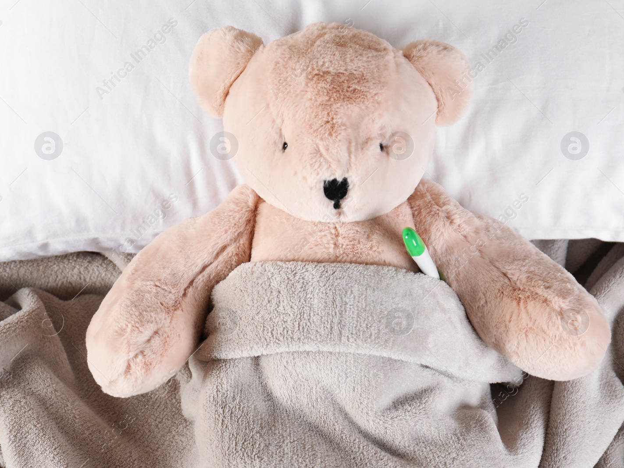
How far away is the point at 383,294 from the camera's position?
0.60 metres

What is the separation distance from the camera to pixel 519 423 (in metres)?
0.69

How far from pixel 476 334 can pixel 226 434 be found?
361 millimetres

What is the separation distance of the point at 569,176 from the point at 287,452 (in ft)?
1.98

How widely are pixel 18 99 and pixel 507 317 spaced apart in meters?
0.81

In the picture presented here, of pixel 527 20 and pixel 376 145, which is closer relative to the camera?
pixel 376 145

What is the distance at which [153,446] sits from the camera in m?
0.72

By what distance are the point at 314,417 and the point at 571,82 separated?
640 mm

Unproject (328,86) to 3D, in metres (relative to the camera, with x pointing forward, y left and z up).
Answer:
(0.56, -0.02, 0.18)

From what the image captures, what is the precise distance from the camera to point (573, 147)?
757 millimetres

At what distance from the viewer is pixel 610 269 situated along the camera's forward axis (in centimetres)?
81

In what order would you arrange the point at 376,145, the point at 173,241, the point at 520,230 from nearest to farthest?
the point at 376,145 < the point at 173,241 < the point at 520,230

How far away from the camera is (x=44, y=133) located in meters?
0.76

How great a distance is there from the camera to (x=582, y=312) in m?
0.59

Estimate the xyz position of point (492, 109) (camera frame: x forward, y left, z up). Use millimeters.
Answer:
(769, -294, 202)

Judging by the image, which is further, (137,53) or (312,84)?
(137,53)

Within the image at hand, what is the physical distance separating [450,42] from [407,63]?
19cm

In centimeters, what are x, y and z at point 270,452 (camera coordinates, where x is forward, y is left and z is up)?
(56, 5, -26)

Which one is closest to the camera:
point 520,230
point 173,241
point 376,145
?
point 376,145

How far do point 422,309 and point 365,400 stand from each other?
134mm

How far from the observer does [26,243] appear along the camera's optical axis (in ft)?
2.62

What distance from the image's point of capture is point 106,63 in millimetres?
762

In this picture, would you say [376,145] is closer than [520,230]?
Yes
